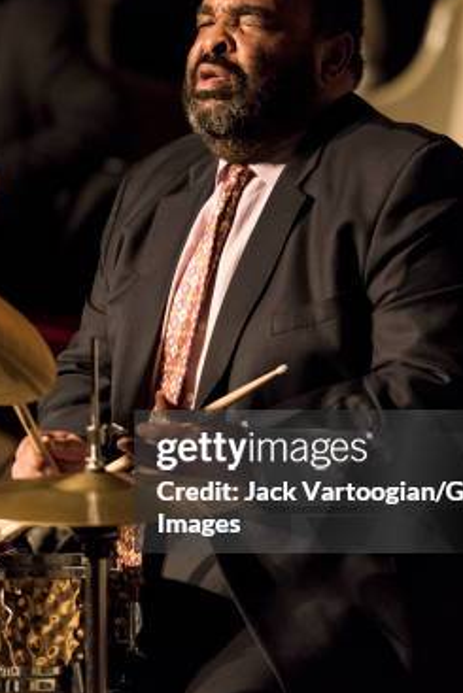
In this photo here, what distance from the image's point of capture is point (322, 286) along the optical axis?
7664 millimetres

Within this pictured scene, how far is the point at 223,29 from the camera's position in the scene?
25.7 ft

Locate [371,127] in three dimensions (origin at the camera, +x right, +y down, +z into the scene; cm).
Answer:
(20, -32, 785)

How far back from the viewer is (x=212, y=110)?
7833mm

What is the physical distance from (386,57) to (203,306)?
8509 millimetres

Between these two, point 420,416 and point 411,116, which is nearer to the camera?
point 420,416

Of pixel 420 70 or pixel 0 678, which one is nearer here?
pixel 0 678

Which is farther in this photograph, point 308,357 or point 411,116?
point 411,116

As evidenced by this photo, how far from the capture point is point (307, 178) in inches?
311

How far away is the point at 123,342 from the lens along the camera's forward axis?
8055mm

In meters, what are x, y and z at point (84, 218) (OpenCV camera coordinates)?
(-0.34, -0.30, 12.47)

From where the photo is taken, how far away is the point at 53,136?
1251cm

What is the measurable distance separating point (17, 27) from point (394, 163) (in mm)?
4966

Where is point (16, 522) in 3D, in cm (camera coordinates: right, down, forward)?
(-29, 24, 726)

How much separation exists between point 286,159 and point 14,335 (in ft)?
3.29

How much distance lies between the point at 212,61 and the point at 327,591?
829 millimetres

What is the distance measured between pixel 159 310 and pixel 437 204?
25.5 inches

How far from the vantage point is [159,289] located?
8.06 meters

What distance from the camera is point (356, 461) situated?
7612 millimetres

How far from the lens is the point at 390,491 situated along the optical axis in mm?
7784

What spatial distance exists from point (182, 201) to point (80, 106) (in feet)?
14.5
